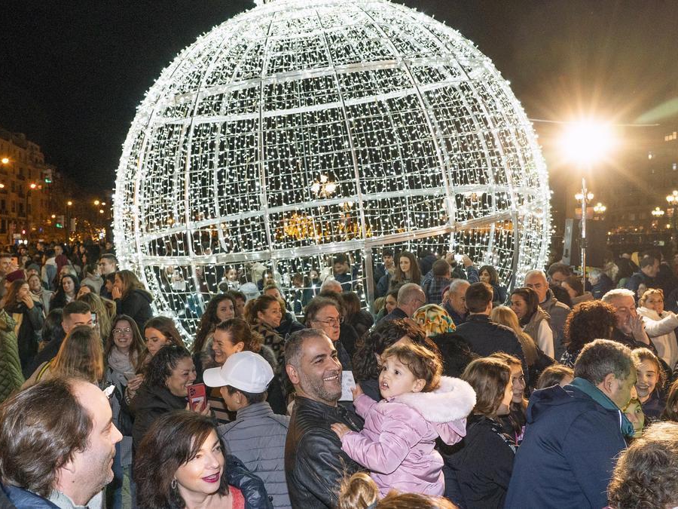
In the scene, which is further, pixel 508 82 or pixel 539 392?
pixel 508 82

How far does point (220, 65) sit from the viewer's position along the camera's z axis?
837cm

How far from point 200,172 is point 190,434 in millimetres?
5995

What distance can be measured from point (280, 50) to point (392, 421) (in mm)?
6185

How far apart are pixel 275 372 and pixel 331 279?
2.78 m

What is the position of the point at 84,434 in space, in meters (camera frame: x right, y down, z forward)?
(-0.78, 0.55, 2.20)

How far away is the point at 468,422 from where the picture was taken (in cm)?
409

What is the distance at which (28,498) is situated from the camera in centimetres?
208

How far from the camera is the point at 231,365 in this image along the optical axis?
394cm

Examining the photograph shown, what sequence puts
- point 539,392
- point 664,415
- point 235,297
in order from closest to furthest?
point 539,392 < point 664,415 < point 235,297

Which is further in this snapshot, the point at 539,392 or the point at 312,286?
the point at 312,286

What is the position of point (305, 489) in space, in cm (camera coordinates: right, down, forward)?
(-15, 104, 323)

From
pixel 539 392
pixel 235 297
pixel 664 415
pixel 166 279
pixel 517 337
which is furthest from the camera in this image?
pixel 166 279

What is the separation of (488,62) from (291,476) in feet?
21.4

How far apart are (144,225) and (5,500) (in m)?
7.03

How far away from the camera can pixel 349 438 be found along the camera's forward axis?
3217mm

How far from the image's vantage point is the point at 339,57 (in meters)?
8.60

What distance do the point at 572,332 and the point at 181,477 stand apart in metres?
3.75

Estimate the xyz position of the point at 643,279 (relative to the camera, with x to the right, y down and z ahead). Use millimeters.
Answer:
(4795, 392, 11772)

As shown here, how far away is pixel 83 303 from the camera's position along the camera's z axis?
621 centimetres

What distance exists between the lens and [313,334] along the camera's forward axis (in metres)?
3.80

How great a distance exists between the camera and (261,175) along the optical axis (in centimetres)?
820
